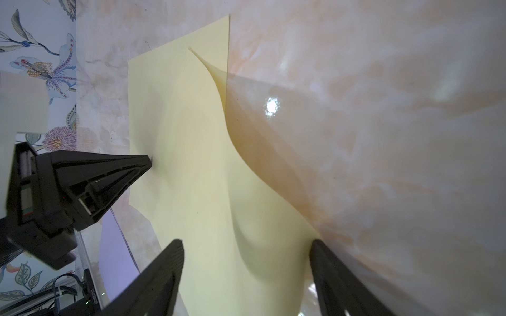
Operator: Is the sheet at x=204, y=201 left or right of the robot hand?
Robot: left
Operator: how much further forward from the fingertips to the sheet at x=204, y=201
Measure in centimeters.
Robot: approximately 5.4 centimeters
